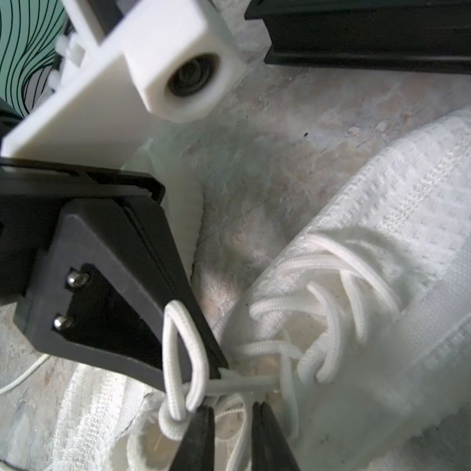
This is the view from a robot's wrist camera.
(1) How would the gripper need to translate, in its own coordinates, for its tips to touch the shoe at (x=387, y=314)? Answer in cm.
Solution: 5.9 cm right, 2.1 cm up and 2.5 cm forward
